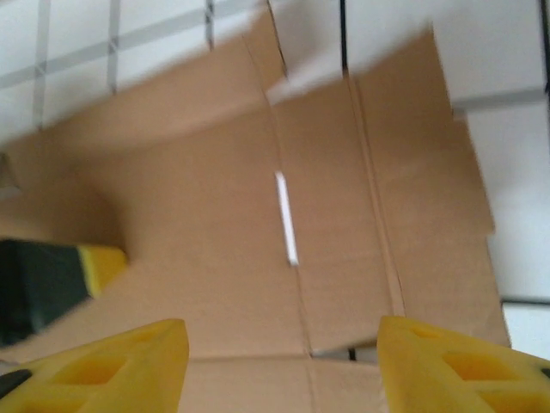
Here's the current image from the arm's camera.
Input: How far do I need to slide sideways to line up with the plain brown corrugated-cardboard paper box at pixel (165,168)?
(1) right: 8.5 cm (2) left: 8.5 cm
Output: (2)
Input: Determine the axial distance between the fingertips and the plain brown corrugated-cardboard paper box at pixel (165,168).
(1) 17.6 cm (2) 32.9 cm (3) 116.0 cm (4) 61.8 cm
Output: (1)
